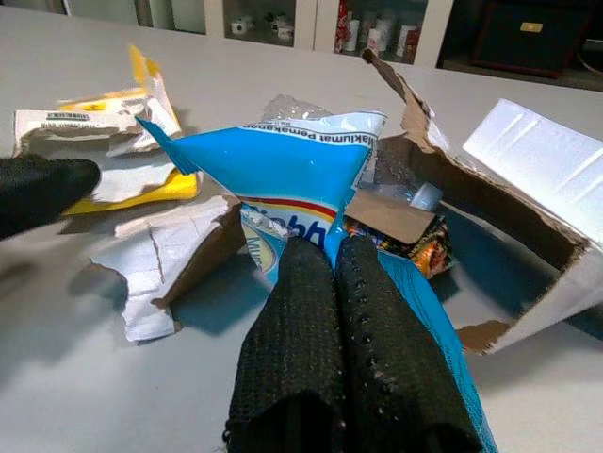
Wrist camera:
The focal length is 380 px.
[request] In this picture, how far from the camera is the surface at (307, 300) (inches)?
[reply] 2.7
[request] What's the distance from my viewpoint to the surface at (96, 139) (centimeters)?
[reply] 25.7
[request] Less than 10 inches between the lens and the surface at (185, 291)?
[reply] Yep
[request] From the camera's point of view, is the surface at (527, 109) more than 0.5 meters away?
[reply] Nope
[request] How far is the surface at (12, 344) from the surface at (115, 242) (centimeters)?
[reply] 7.2
